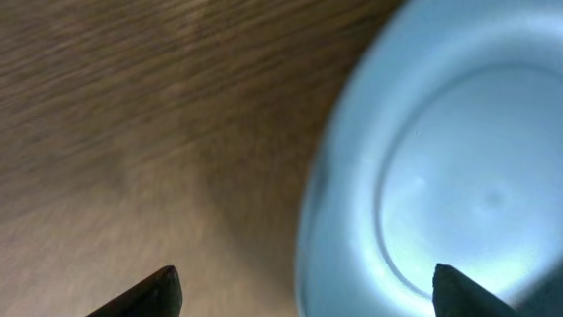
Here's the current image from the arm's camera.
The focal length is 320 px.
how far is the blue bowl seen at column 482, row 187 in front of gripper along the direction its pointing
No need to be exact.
6 centimetres.
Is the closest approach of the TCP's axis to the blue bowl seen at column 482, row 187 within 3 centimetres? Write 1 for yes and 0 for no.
0
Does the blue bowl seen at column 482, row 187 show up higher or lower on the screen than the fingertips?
Higher.
